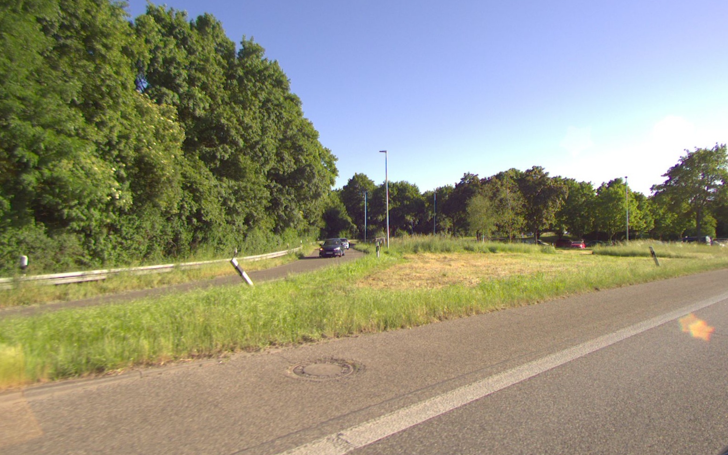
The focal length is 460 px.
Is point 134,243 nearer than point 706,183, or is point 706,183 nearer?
point 134,243

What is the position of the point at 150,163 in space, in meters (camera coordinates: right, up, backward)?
(-8.38, 2.43, -18.03)

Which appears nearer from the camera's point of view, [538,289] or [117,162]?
[538,289]

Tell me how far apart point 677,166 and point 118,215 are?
69.6 meters

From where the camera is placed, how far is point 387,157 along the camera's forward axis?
132 feet

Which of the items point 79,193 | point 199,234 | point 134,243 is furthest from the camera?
point 199,234

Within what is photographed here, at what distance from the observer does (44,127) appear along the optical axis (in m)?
15.2

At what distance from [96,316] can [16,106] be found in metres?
9.80

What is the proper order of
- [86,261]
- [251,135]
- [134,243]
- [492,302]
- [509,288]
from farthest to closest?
[251,135], [134,243], [86,261], [509,288], [492,302]

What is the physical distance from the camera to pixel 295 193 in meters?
46.6

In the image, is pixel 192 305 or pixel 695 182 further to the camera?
pixel 695 182

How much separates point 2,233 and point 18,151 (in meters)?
2.84

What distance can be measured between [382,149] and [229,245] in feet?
56.1

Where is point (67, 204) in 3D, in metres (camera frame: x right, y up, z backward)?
(-10.09, 0.76, -15.55)

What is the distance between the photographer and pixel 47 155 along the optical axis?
46.7 feet

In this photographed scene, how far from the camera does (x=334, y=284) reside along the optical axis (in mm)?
12322

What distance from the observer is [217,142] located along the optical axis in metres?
30.8

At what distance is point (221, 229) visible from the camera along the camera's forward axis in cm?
2714

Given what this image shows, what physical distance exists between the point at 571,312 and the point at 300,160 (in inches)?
1367

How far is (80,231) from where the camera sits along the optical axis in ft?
58.6

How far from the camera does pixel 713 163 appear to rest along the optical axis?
193ft

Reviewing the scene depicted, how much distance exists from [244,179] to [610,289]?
23.4 metres

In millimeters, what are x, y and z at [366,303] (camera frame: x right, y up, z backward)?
(30, -1226, -7781)
